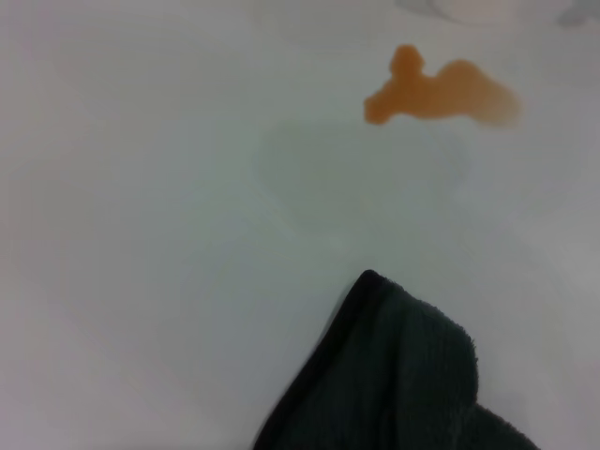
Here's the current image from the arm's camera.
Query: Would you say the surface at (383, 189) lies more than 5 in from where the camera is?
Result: yes
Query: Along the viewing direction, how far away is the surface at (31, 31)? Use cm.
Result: 32 cm
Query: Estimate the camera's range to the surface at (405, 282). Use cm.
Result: 25 cm
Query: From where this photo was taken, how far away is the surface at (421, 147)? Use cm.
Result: 29 cm
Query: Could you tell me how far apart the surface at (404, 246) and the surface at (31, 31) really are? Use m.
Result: 0.23 m
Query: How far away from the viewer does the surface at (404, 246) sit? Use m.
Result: 0.26 m
